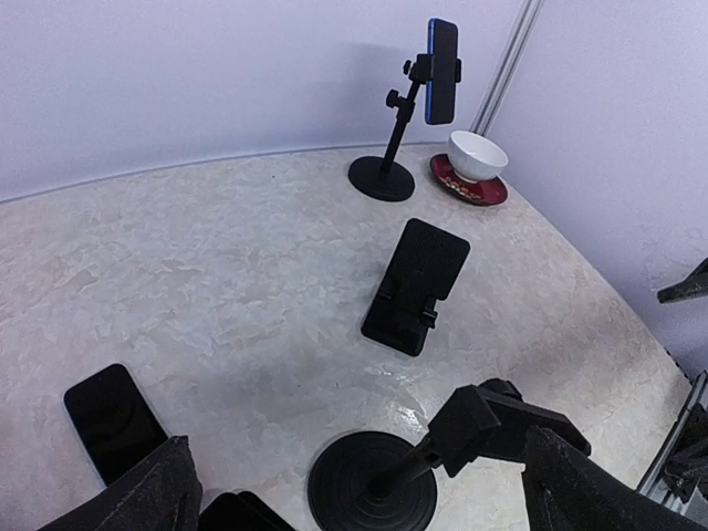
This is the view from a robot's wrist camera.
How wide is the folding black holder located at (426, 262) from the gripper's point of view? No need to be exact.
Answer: 65 mm
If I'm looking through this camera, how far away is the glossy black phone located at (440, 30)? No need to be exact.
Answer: 432 mm
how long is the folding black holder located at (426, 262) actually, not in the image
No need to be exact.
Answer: 134 mm
